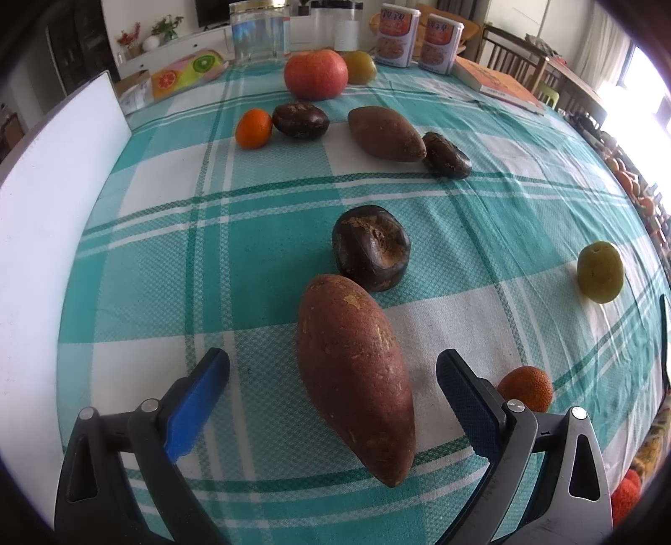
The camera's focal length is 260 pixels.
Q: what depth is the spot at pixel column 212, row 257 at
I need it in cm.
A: 13.8 centimeters
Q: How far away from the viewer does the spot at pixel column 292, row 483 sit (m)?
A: 0.089 meters
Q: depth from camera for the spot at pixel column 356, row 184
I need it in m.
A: 0.168 meters
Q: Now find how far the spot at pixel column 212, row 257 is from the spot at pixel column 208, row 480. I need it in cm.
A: 12.1 centimeters
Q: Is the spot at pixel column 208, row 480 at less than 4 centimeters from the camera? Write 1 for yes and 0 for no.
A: 0
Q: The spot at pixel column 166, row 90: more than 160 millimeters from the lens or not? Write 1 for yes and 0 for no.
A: 1
